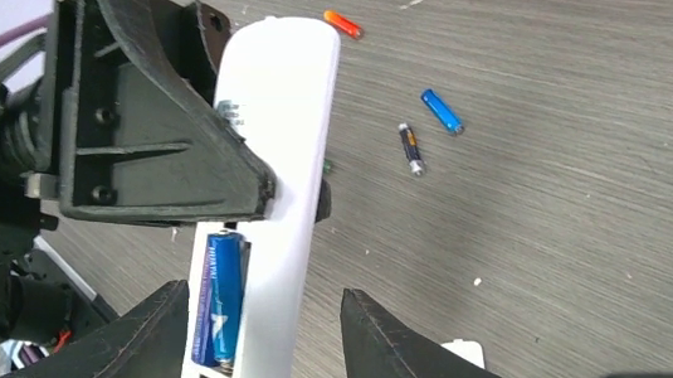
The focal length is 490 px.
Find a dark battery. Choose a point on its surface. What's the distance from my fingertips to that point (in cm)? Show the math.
Where the fingertips would meet: at (263, 296), depth ≈ 14.9 cm
Dark battery: at (410, 149), depth ≈ 35.8 cm
Forward = object depth - fingertip depth = 35.8 - 14.9 = 20.9 cm
Right of the fingertips ≈ 10.3 cm
Down from the fingertips ≈ -8.1 cm
Straight-line distance = sqrt(forward^2 + right^2 + down^2) = sqrt(20.9^2 + 10.3^2 + (-8.1)^2) = 24.7 cm
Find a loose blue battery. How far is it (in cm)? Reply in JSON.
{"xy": [443, 112], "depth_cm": 35.1}
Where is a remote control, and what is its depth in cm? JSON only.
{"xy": [289, 161], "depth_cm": 15.5}
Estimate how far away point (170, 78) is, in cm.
16.8
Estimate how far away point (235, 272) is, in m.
0.159
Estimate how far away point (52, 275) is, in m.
0.541
